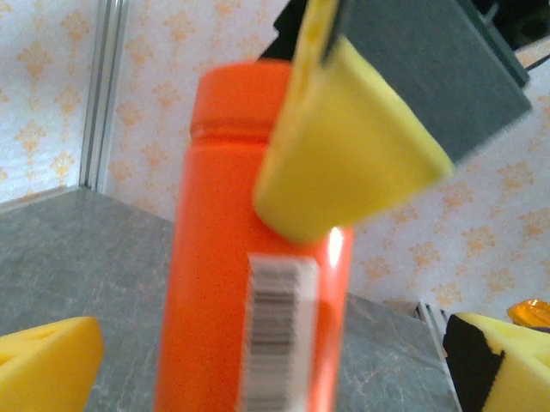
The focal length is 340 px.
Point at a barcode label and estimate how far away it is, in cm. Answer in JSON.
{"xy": [281, 313], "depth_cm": 8.0}
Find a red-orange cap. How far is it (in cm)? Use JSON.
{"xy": [239, 94], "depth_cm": 8.8}
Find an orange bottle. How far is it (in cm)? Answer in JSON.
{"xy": [251, 336], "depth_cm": 8.0}
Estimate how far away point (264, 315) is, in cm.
8.0
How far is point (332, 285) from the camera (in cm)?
8.6
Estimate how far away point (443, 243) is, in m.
0.620
